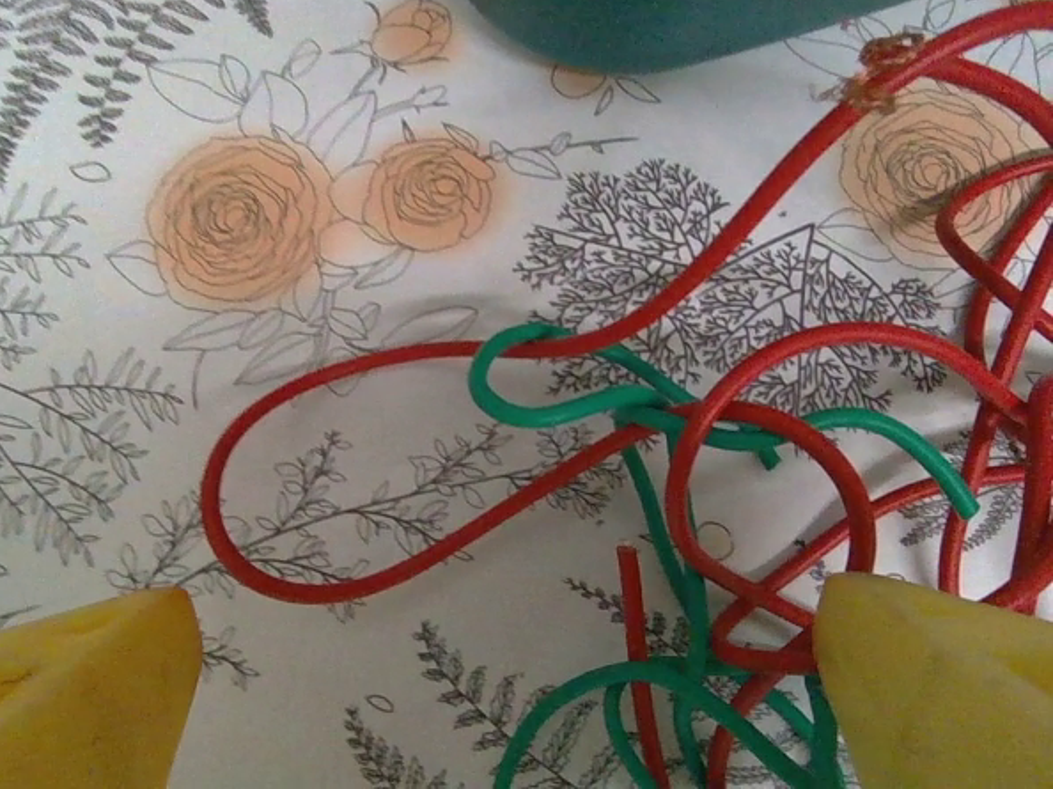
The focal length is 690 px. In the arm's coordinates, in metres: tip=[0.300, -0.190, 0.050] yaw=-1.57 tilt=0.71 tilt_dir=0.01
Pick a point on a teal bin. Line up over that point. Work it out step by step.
Teal bin: at (601, 4)
Spot straight below the gripper: (505, 598)
Offset right in the image ≈ 0.019 m
Offset up in the image ≈ 0.101 m
Image right, in the arm's axes = (cos(yaw), sin(yaw)) = (cos(-1.57), sin(-1.57)) = (0.001, -1.000)
Image up, in the arm's axes = (-sin(yaw), cos(yaw)) = (1.000, 0.001)
Move = offset right * image right + offset up * image up = 0.019 * (0.001, -1.000) + 0.101 * (1.000, 0.001) = (0.101, -0.019) m
Goal = tip + move = (0.300, -0.190) + (0.101, -0.019) = (0.401, -0.209) m
Length of the move = sqrt(0.101^2 + (-0.019)^2) = 0.103 m
Lined up before moving (within 0.02 m)? 0.103 >= 0.02, so no
